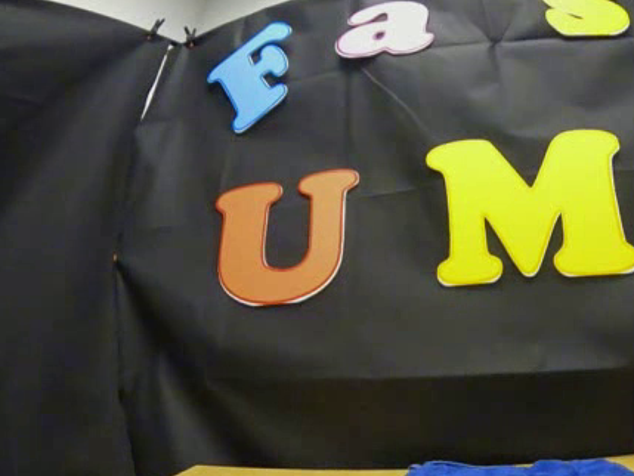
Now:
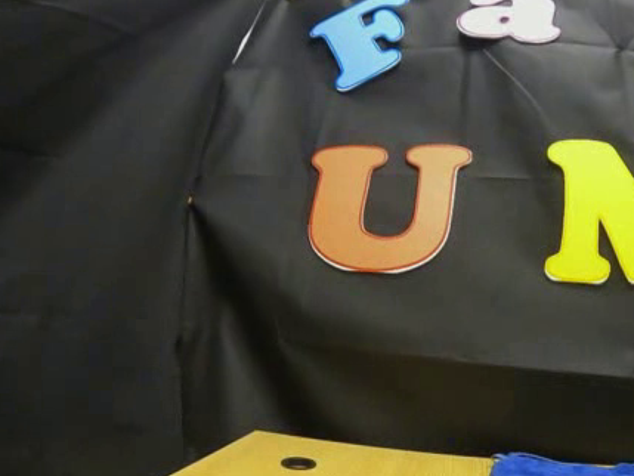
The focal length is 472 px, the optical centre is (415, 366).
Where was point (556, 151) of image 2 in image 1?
[435, 157]
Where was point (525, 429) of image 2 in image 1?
[448, 436]
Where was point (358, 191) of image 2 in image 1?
[258, 228]
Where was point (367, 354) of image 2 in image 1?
[283, 381]
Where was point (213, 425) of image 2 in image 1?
[163, 464]
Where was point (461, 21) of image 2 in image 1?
[340, 44]
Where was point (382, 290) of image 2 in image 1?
[288, 320]
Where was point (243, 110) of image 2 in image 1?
[153, 164]
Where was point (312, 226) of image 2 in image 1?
[221, 268]
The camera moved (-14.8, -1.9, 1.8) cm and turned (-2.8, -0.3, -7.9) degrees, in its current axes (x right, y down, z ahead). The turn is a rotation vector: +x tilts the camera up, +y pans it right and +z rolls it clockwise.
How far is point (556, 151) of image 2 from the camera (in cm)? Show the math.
In image 1: (435, 157)
Lens distortion: too large to triangulate
Depth by eye ≈ 73.2 cm
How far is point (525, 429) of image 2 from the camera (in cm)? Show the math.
In image 1: (448, 436)
Lens distortion: too large to triangulate
Depth by eye ≈ 75.5 cm
